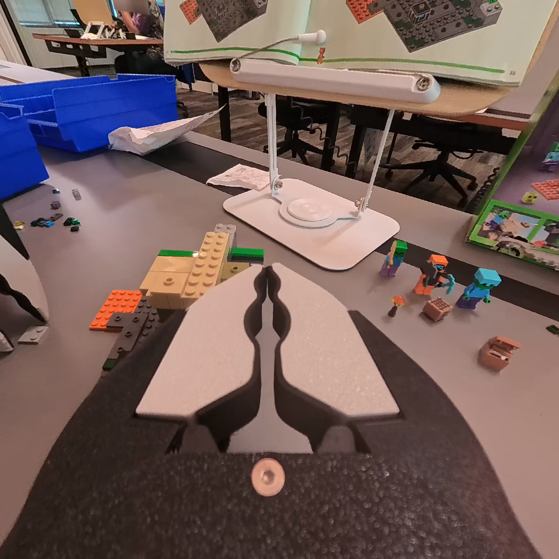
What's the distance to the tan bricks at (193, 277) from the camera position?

Roughly 6.0 in from the viewpoint.

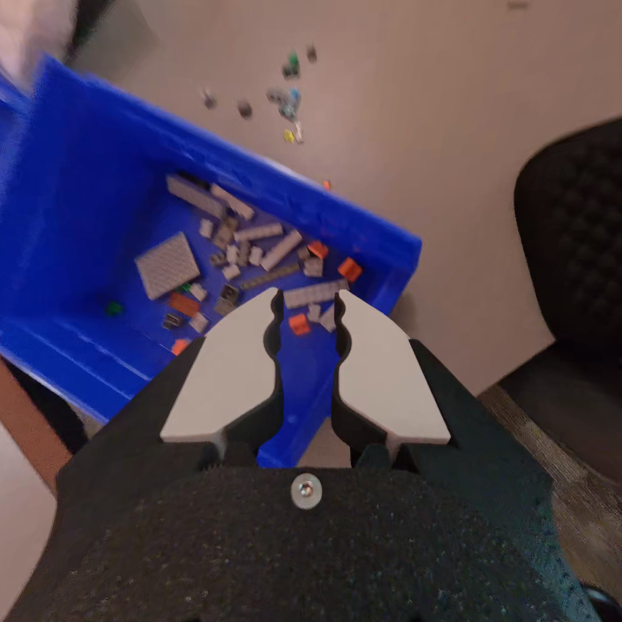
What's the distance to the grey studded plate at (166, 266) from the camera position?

Roughly 10.9 in from the viewpoint.

